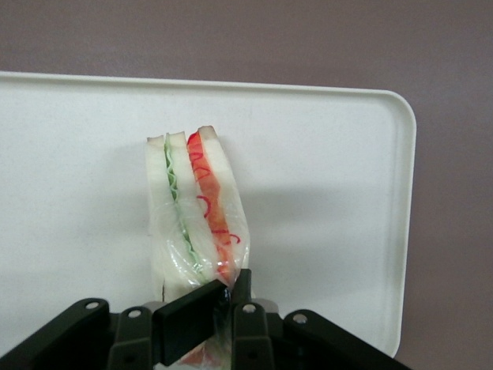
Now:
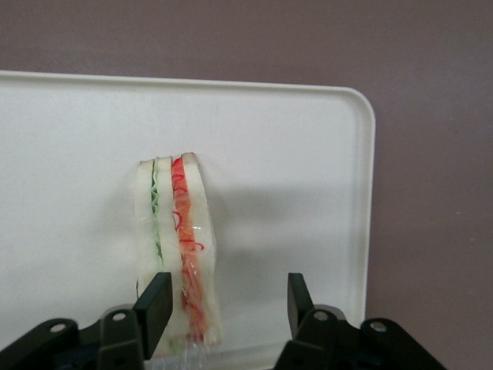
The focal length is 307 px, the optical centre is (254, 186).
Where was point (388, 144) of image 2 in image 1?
[428, 150]
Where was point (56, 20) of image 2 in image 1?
[87, 20]
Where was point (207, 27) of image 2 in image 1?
[241, 26]
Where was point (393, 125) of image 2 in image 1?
[435, 130]
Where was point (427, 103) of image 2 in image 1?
[472, 107]
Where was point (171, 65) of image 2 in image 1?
[203, 66]
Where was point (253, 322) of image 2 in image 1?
hidden
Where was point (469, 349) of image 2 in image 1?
out of view
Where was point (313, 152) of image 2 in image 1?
[349, 159]
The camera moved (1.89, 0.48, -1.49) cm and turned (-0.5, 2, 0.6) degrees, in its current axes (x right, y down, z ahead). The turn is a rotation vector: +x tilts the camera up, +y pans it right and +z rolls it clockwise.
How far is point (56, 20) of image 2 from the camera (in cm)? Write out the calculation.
In image 1: (87, 20)
Lens distortion: small
Without the rotation = (87, 20) rotated by (0.5, -2, -0.6) degrees = (70, 15)
Parallax in x = 70 − 56 = 14 px
Pixels from centre = 70 − 254 = -184 px
Depth = (focal length × move right − pixels from centre × move ahead) ÷ parallax = (307 × 1.89 − (-184) × (-1.49)) ÷ 14 = (580.23 − 274.16) ÷ 14 = 306.07 ÷ 14 = 21.9 cm
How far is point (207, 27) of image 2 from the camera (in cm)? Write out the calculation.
In image 1: (241, 26)
Lens distortion: small
Without the rotation = (241, 26) rotated by (0.5, -2, -0.6) degrees = (228, 22)
Parallax in x = 228 − 207 = 21 px
Pixels from centre = 228 − 254 = -26 px
Depth = (focal length × move right − pixels from centre × move ahead) ÷ parallax = (307 × 1.89 − (-26) × (-1.49)) ÷ 21 = (580.23 − 38.74) ÷ 21 = 541.49 ÷ 21 = 25.8 cm
